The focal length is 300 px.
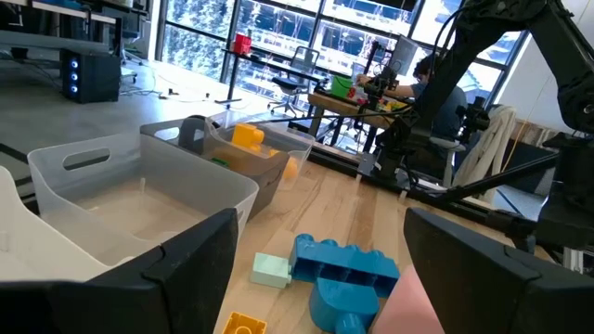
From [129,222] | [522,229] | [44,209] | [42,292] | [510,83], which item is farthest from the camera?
[510,83]

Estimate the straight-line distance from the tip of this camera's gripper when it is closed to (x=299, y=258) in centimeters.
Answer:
24.1

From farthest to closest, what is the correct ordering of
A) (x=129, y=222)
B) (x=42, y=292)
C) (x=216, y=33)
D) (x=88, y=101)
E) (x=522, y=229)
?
(x=216, y=33) > (x=88, y=101) > (x=522, y=229) > (x=129, y=222) > (x=42, y=292)

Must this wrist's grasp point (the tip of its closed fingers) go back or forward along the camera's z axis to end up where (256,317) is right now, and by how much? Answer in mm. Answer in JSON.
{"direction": "forward", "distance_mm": 175}

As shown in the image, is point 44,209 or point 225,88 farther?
point 225,88

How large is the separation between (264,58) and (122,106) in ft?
6.625

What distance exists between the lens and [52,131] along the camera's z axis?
2.402 m

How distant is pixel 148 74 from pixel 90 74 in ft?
5.352

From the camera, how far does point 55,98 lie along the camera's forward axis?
9.933 ft

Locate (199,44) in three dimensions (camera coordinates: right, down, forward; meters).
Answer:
(-1.552, -1.945, 4.650)

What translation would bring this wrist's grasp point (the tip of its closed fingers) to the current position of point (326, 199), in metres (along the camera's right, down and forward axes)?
(0.042, 0.038, 0.461)

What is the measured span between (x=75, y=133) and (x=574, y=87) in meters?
3.057

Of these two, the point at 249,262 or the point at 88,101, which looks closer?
the point at 249,262

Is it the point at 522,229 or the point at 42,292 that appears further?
the point at 522,229

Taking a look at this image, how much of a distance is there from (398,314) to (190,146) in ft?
1.432

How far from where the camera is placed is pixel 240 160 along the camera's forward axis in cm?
52.4

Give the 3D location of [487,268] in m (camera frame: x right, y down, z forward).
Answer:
(0.043, 0.022, 0.067)

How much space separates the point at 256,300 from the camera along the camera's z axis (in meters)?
0.303

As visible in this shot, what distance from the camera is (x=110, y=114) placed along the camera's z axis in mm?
3061

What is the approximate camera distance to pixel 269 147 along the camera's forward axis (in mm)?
685

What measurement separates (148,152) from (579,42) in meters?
0.602

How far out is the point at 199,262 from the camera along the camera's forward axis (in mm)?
73

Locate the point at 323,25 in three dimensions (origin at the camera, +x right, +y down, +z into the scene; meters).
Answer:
(0.342, -2.009, 4.160)

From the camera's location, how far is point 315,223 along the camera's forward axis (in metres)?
0.478

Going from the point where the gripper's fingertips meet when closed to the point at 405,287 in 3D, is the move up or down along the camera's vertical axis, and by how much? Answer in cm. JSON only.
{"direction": "down", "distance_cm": 8.4}

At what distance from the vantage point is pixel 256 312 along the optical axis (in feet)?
0.952

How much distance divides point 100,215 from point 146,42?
5371 millimetres
